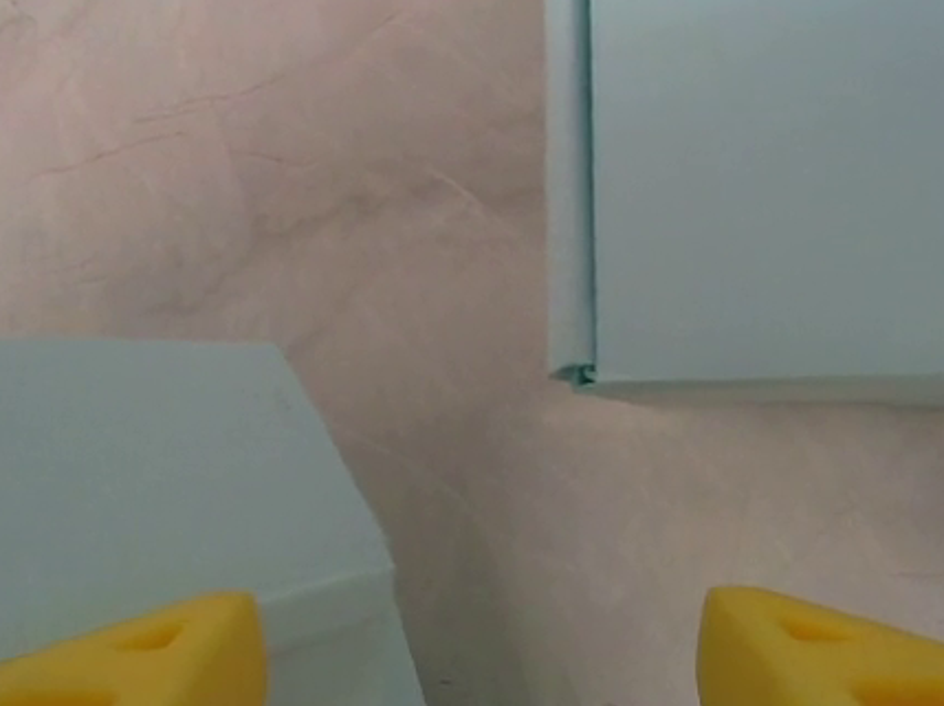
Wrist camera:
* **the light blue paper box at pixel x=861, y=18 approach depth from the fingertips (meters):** 0.049
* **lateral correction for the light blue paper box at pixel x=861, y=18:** right
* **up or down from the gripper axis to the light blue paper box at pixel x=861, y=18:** up
